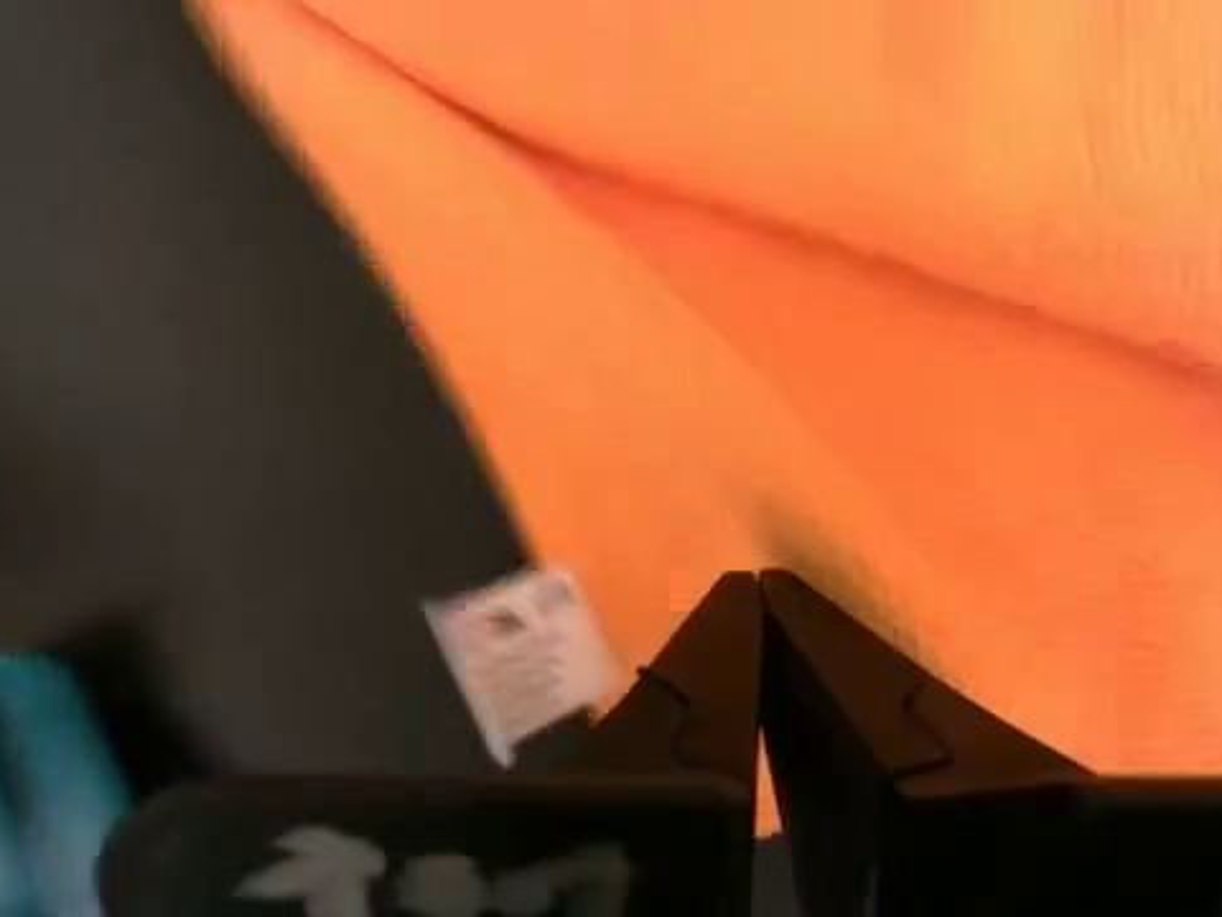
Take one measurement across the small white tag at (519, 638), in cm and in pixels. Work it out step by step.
Real size ≈ 2.4 cm
Endpoints: (493, 584), (559, 720)
Apparent size = √((559 - 493)² + (720 - 584)²) = 151 px
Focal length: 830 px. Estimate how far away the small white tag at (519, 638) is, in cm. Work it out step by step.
Distance from the camera = focal length · real size / apparent size = 830 · 2.4 / 151 = 13.2 cm
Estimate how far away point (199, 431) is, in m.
0.142
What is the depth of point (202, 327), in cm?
14.0
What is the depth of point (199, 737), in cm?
14.6
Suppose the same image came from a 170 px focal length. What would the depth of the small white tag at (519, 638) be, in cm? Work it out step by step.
Distance from the camera = focal length · real size / apparent size = 170 · 2.4 / 151 = 2.7 cm
